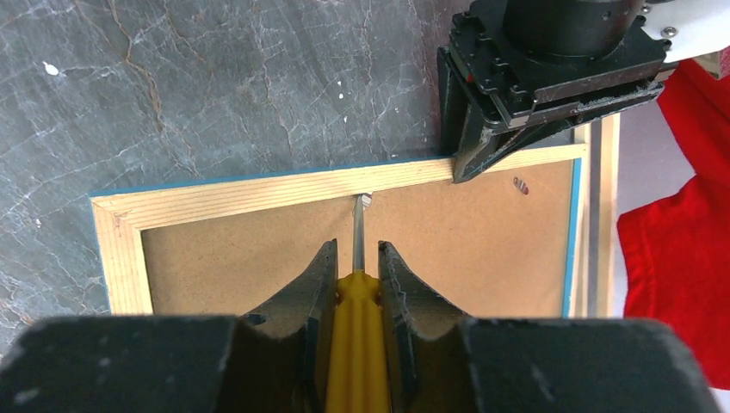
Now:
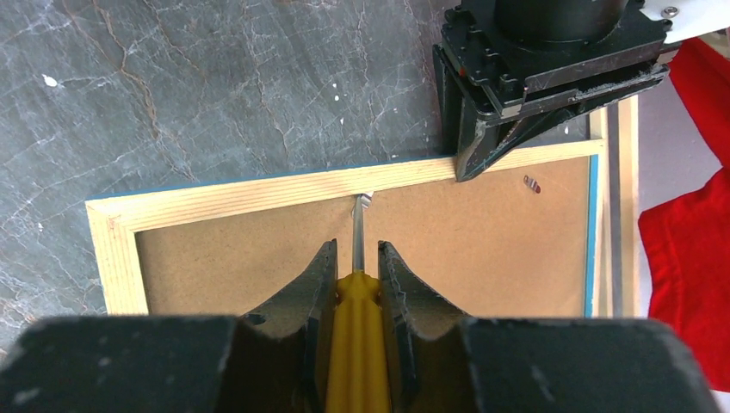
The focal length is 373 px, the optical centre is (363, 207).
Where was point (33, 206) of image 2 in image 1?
[31, 201]
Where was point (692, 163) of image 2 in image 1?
[664, 168]
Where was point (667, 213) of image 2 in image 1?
[644, 217]
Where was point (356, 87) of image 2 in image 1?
[360, 85]
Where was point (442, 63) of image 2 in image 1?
[448, 67]
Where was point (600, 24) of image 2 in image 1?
[606, 38]
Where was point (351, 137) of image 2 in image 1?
[354, 135]
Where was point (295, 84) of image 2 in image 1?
[301, 81]
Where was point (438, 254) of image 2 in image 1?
[433, 253]
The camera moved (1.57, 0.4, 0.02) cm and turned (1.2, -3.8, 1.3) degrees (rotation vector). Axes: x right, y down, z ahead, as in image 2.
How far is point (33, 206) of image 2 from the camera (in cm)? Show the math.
Same point in image 1: (31, 201)
Lens distortion: small
Corrected for the turn = (31, 201) rotated by (-1.2, 3.8, -1.3) degrees = (73, 216)
Disparity in x = 73 - 33 = 40 px
Pixels from centre = 73 - 363 = -290 px
Depth = (focal length * move right - pixels from centre * move ahead) / disparity = (373 * 1.57 - (-290) * 0.02) / 40 = (585.61 - (-5.8)) / 40 = 591.41 / 40 = 14.8 cm
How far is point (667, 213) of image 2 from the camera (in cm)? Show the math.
Same point in image 1: (644, 217)
Lens distortion: small
Corrected for the turn = (644, 217) rotated by (-1.2, 3.8, -1.3) degrees = (685, 219)
Disparity in x = 685 - 667 = 18 px
Pixels from centre = 685 - 363 = 322 px
Depth = (focal length * move right - pixels from centre * move ahead) / disparity = (373 * 1.57 - 322 * 0.02) / 18 = (585.61 - 6.44) / 18 = 579.17 / 18 = 32.2 cm
